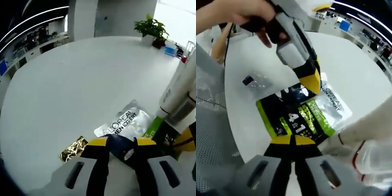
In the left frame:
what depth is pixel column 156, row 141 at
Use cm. 11.3 centimetres
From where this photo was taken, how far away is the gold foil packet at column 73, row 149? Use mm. 126 millimetres
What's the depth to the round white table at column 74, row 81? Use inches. 9.9 inches
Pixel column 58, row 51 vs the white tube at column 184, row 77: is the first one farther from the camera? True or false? true
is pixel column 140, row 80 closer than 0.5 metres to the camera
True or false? true
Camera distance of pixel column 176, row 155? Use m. 0.081 metres
